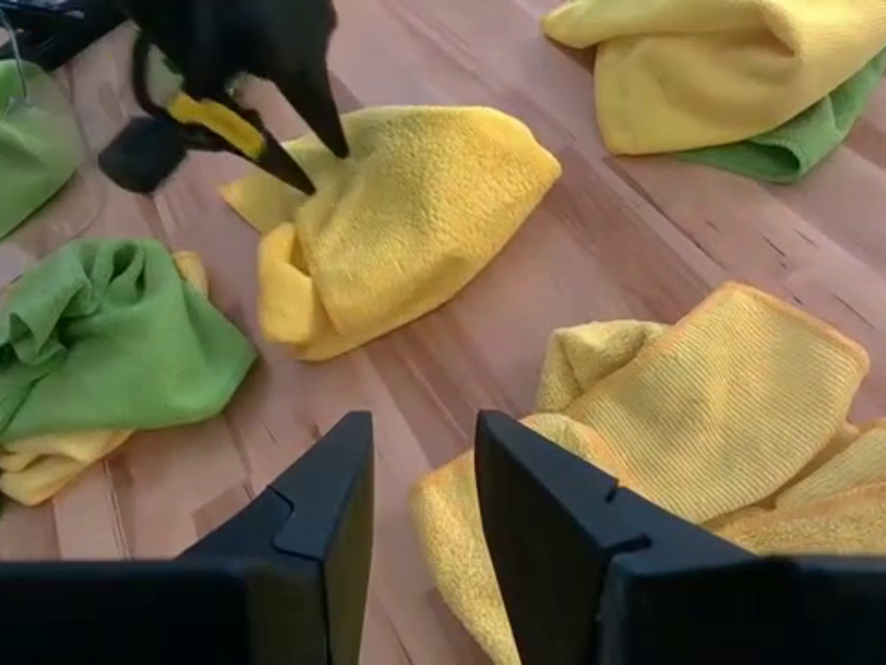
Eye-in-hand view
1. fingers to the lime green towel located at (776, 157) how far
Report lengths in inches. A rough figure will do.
My estimate: 12 inches.
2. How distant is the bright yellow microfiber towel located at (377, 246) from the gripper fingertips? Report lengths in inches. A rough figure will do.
Around 9 inches, I'd say.
